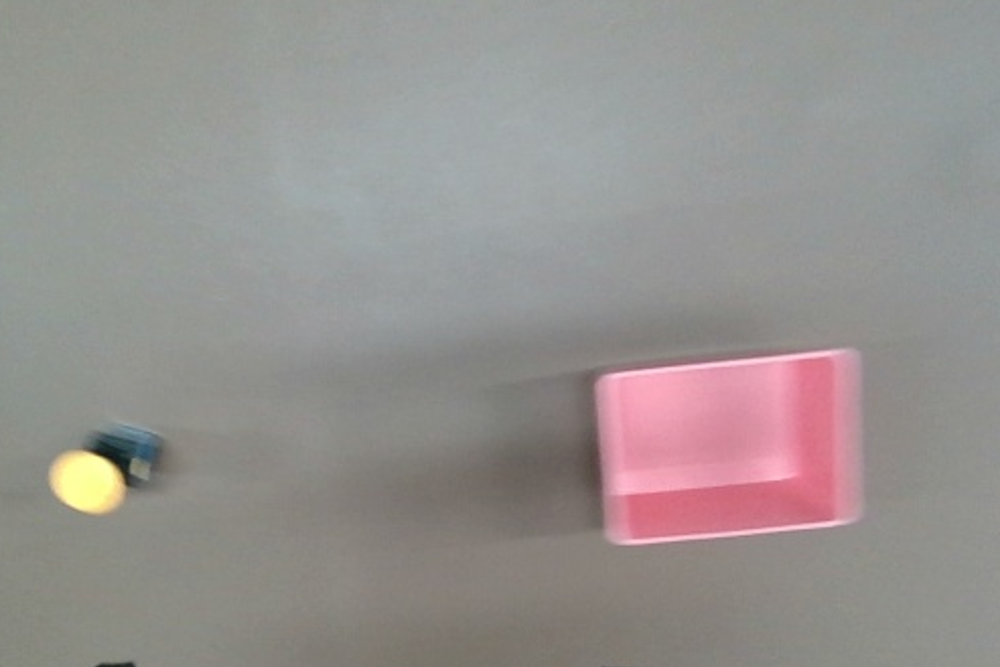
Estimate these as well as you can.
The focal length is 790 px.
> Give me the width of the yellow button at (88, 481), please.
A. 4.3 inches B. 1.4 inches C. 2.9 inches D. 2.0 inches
D. 2.0 inches
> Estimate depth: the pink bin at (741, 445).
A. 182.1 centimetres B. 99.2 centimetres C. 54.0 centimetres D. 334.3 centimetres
C. 54.0 centimetres
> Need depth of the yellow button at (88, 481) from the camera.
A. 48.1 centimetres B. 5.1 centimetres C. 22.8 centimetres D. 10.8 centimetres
A. 48.1 centimetres
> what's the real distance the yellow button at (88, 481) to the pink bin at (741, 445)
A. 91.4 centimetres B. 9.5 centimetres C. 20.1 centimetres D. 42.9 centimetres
D. 42.9 centimetres
